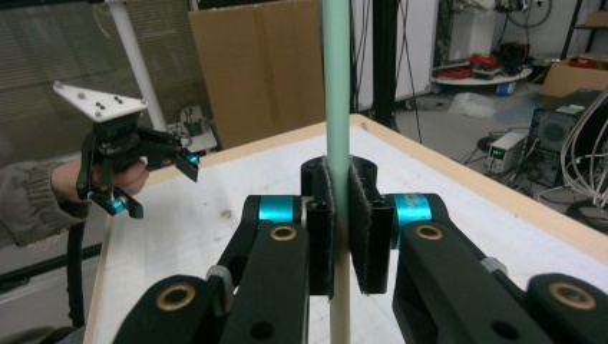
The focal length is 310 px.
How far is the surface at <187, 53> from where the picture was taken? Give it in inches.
Close to 92.3 in.
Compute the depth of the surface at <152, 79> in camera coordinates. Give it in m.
Approximately 2.323 m.
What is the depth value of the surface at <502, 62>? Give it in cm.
267.5 cm.
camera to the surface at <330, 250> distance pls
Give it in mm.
The surface at <330, 250> sits about 79 mm away.
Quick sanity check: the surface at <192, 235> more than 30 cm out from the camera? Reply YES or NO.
YES
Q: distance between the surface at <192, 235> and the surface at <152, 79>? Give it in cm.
Looks like 225.8 cm.
